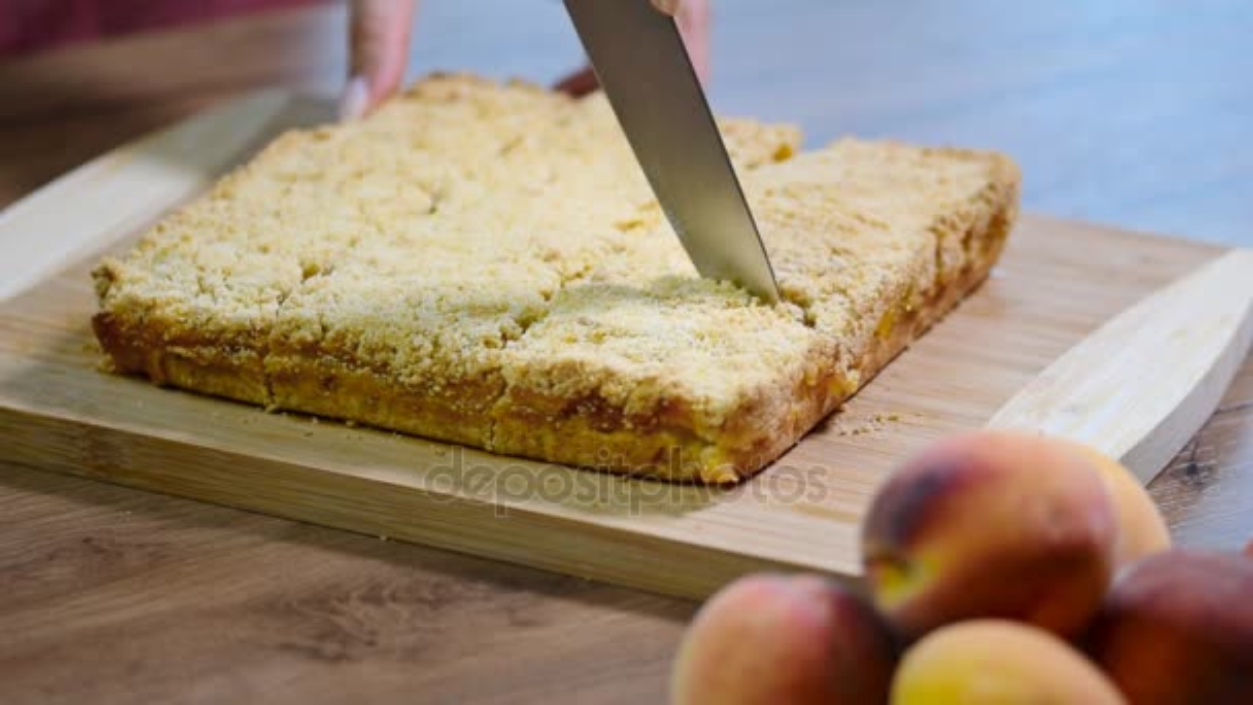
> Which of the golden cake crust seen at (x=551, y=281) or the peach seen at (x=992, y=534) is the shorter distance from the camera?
the peach
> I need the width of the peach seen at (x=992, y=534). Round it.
around 6 cm
